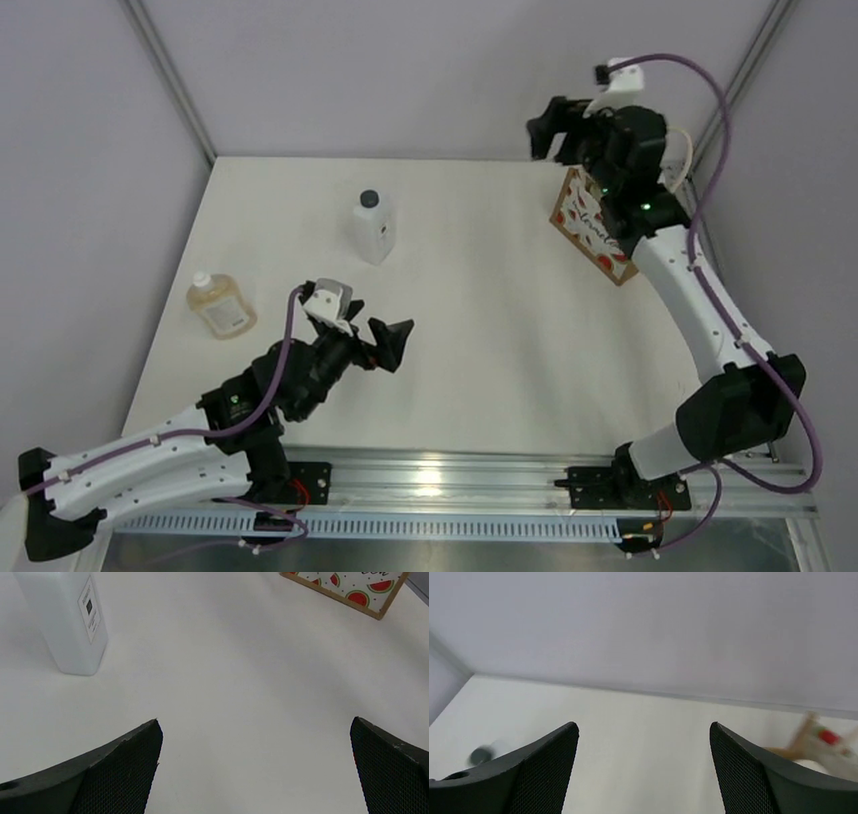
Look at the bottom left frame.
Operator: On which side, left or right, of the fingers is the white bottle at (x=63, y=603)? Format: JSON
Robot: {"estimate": "left"}
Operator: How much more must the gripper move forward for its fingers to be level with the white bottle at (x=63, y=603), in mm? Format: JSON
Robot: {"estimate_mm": 177}
